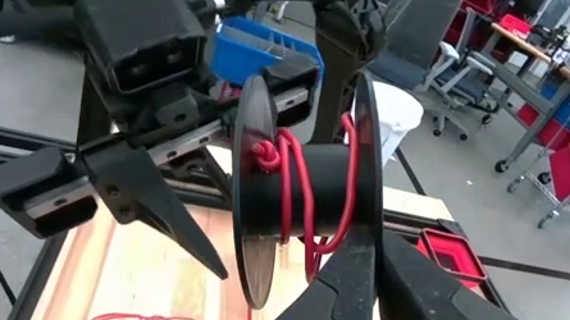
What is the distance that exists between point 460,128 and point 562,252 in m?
1.468

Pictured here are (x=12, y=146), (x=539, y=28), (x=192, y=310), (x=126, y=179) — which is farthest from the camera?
(x=539, y=28)

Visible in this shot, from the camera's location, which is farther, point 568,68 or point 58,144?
point 568,68

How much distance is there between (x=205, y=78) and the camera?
0.240m

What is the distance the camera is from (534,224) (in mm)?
2865

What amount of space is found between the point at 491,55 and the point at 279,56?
279.7 cm

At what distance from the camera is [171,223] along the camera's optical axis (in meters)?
0.214

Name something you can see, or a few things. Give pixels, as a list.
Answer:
- spool (302, 192)

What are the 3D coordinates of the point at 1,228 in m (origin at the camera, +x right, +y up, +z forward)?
(-0.904, -0.223, 1.440)

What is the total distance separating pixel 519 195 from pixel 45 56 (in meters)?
3.372

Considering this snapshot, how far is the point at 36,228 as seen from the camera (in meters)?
0.228

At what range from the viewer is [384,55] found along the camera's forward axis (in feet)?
9.681

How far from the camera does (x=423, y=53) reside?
2.964 metres

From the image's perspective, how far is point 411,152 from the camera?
3111mm

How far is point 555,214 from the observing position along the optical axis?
2817 millimetres

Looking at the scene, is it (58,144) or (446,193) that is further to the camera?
(446,193)

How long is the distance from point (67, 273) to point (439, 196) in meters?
2.555

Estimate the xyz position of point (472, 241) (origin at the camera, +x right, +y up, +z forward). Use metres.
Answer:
(1.143, -0.497, 2.396)
